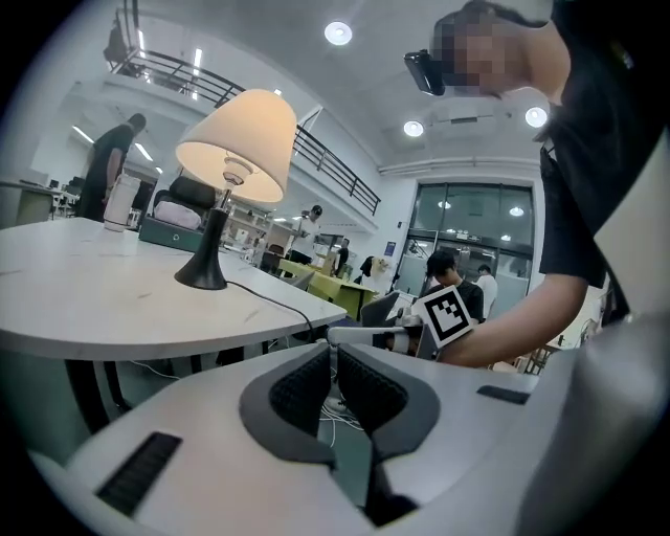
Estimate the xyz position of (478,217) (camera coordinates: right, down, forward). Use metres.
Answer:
(3.871, -1.367, 3.301)

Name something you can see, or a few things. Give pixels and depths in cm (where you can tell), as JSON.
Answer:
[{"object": "lamp", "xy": [236, 141], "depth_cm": 15.3}, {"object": "table", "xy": [84, 282]}]

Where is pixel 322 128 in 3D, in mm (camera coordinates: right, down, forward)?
(-329, -3691, 3376)

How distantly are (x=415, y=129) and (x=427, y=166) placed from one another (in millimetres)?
1297

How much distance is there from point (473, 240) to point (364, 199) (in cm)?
339.3

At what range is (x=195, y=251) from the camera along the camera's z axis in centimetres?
44.6

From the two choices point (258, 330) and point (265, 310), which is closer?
point (258, 330)

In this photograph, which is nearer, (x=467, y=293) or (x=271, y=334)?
(x=271, y=334)

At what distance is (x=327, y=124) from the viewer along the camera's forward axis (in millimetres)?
3417

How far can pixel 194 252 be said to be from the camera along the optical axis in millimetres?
442

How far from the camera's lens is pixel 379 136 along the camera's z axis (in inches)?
162.47

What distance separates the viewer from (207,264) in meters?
0.233

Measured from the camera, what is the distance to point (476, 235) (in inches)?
129.06

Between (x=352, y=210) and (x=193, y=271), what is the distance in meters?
4.541

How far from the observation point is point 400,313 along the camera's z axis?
9.61 inches

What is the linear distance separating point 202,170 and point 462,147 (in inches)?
221.44

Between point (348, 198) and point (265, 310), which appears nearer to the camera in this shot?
point (265, 310)

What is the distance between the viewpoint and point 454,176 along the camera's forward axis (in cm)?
358.5
